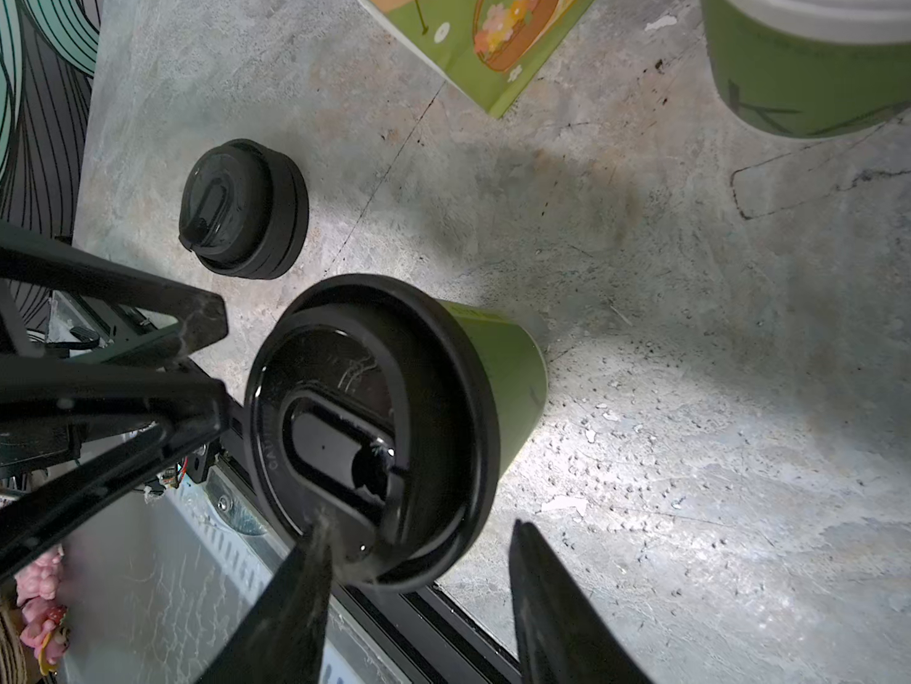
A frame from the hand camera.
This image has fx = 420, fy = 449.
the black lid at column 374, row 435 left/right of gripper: left
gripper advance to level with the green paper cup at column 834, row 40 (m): 0.032
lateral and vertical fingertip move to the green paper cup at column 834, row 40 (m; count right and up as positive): (0.081, 0.096)
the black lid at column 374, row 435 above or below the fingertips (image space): above
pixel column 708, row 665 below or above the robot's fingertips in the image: below
